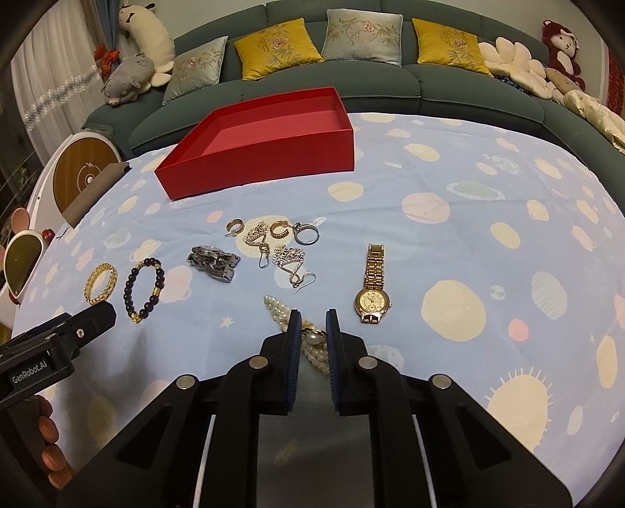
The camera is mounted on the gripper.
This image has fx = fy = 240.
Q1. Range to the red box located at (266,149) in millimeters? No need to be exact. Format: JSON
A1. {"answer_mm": 226}

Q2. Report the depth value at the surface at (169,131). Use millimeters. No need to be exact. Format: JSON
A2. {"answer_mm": 855}

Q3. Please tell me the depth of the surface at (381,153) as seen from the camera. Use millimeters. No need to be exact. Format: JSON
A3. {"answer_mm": 271}

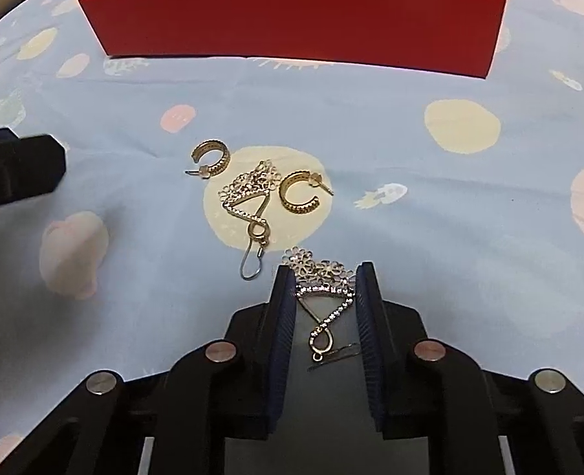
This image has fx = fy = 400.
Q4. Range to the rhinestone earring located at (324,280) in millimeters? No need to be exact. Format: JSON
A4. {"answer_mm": 138}

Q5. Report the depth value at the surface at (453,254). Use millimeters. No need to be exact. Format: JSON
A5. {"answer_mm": 134}

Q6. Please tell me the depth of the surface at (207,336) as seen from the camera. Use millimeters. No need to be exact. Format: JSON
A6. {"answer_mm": 135}

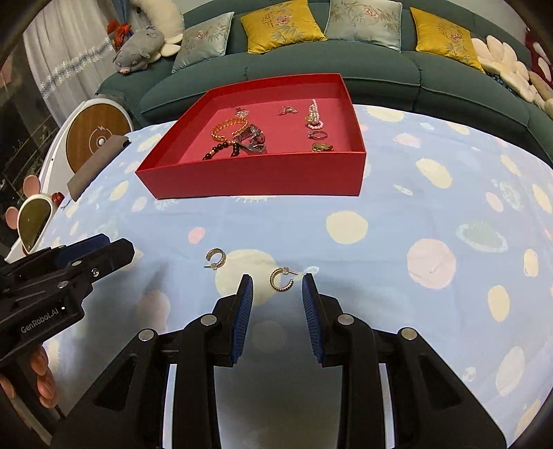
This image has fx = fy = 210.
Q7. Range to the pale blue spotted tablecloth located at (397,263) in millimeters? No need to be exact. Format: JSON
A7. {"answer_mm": 141}

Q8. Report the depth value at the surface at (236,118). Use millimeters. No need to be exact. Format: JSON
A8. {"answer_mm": 306}

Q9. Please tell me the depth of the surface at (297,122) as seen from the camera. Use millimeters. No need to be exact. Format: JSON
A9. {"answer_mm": 279}

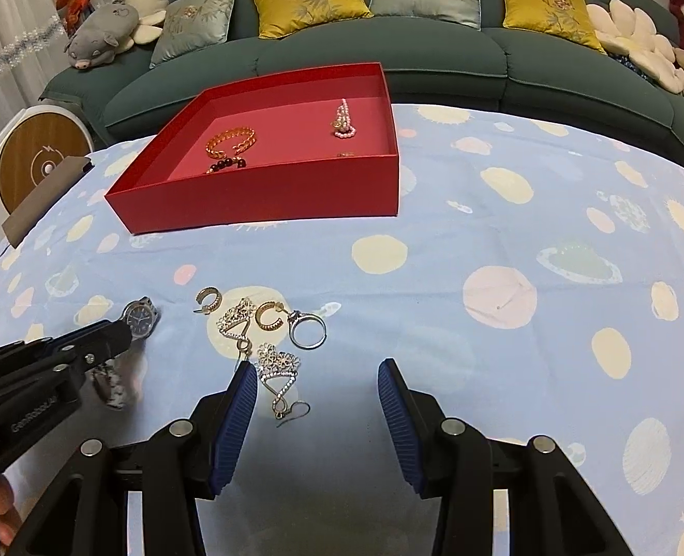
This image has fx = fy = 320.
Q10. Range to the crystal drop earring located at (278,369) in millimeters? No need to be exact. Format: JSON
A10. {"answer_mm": 159}

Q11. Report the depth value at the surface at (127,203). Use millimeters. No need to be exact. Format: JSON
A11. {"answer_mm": 215}

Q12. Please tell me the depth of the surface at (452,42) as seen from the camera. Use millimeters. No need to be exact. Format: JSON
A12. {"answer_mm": 647}

